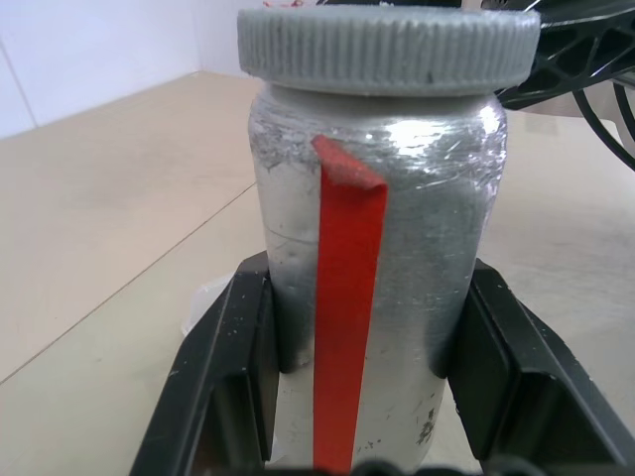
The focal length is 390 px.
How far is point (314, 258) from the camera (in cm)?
6.4
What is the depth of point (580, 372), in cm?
6.1
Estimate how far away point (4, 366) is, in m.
0.219
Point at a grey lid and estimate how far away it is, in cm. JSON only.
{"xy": [420, 54], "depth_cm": 5.2}
